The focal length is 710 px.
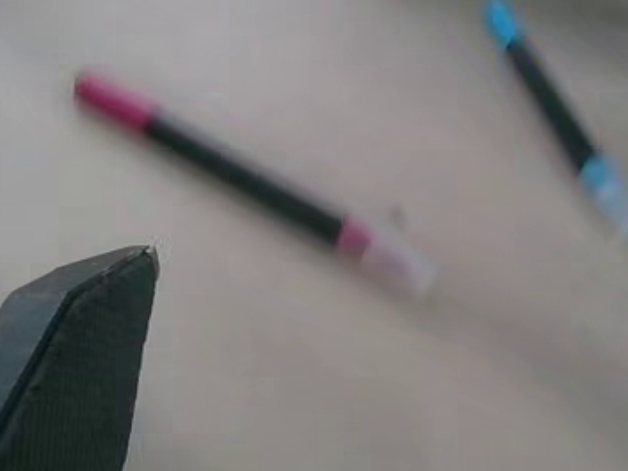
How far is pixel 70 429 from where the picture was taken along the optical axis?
0.07 metres

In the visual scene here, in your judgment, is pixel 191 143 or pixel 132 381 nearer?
pixel 132 381

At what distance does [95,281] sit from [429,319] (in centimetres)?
14.0

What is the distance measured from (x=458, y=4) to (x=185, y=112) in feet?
0.48

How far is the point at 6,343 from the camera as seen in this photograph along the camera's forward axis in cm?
6.9

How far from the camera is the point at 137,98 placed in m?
0.24

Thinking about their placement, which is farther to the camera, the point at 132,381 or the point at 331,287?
the point at 331,287

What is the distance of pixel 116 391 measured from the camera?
84 millimetres

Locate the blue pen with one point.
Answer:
(557,127)

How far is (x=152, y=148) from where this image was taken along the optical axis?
0.23 metres

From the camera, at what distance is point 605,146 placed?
0.27m

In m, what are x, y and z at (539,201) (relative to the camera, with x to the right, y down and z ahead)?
(0.081, -0.012, 0.247)

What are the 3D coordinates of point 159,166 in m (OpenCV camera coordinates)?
(-0.049, -0.022, 0.228)

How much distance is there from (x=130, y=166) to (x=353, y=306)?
0.08 metres

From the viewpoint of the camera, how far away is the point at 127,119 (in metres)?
0.24

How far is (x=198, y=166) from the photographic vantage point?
0.23 meters

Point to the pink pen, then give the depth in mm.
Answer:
[233,180], 228 mm
